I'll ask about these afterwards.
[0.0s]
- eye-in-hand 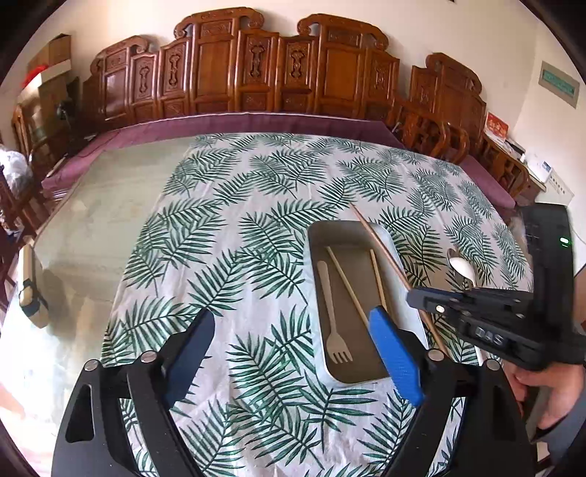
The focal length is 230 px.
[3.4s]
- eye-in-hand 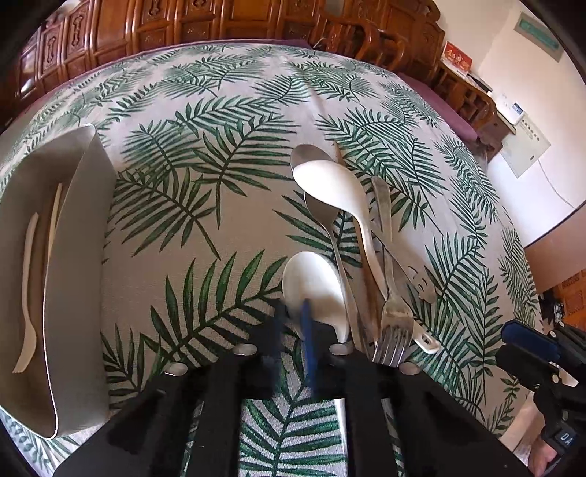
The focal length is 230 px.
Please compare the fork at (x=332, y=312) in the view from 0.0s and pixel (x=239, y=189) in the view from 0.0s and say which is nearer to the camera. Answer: fork at (x=332, y=312) in the view from 0.0s
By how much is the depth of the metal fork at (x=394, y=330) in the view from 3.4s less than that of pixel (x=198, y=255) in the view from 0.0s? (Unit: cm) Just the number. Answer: 19
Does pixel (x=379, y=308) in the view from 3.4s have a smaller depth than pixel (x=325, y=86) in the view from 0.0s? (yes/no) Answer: yes
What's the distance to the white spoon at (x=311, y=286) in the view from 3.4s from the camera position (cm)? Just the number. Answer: 13
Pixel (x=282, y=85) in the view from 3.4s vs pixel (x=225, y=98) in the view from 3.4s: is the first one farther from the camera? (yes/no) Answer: yes
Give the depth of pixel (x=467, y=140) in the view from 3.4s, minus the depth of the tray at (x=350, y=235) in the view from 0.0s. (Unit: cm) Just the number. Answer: 41
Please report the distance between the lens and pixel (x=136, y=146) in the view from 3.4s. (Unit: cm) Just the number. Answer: 16
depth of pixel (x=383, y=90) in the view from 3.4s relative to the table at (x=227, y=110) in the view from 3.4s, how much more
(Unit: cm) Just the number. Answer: 14
